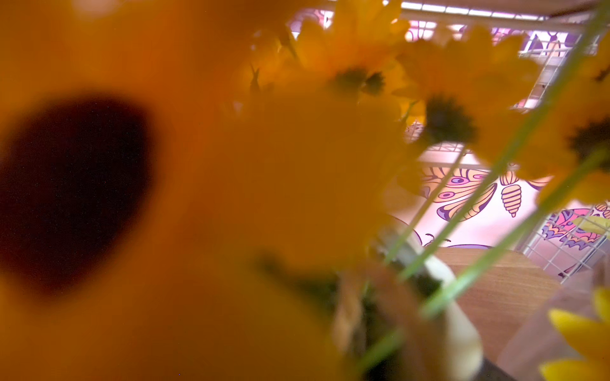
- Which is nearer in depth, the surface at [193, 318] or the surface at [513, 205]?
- It's the surface at [193, 318].
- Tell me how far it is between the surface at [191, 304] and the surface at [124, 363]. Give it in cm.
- Looks like 2.1 centimeters.
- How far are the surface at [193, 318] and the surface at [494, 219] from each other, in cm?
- Approximately 57.2 centimeters.
